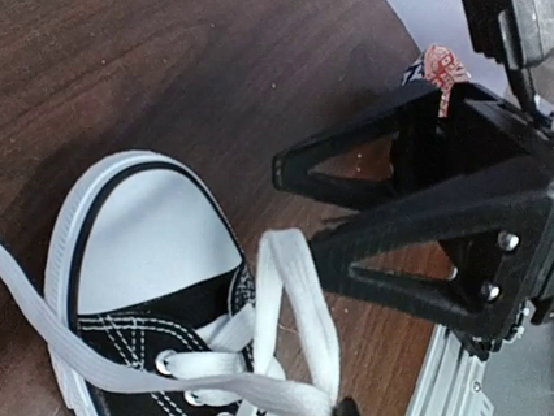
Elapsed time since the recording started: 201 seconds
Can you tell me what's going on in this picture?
A black gripper is positioned next to a looped white lace on a black and white sneaker resting on a brown wood-grain surface.

Could you check which is nearer to the camera, the point at (515,8) or the point at (29,299)? Use a full sentence.
Of the point at (515,8) and the point at (29,299), the shallower in depth is the point at (515,8).

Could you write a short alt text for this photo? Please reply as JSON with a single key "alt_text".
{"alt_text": "A black gripper beside a black and white sneaker with white laces on a dark wooden surface"}

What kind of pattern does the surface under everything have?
Dark brown wood grain

The white toe cap at (142,256): less than 20 centimetres from camera? Reply YES or NO.
YES

closer one? the point at (308,91) / the point at (444,135)
Use a full sentence.
Of the point at (444,135) and the point at (308,91), the one nearer the lens is the point at (444,135).

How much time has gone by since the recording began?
201 seconds

